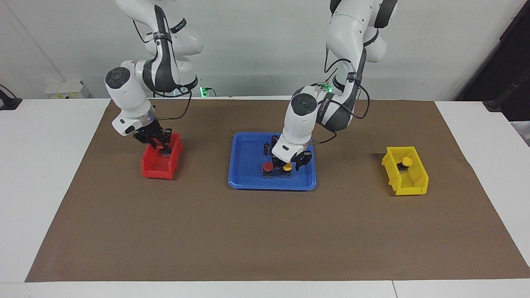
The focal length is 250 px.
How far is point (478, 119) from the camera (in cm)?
120.9
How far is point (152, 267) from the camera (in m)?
0.802
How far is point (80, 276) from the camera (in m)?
0.781
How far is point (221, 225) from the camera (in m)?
0.883
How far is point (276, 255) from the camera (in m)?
0.830
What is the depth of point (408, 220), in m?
0.902
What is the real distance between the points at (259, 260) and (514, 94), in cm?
138.8
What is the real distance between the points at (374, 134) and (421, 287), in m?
0.600
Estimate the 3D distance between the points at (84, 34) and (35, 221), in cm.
124.8
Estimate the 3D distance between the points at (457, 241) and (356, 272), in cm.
38.1
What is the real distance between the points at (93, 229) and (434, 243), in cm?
115.8
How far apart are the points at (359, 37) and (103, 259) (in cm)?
103.8
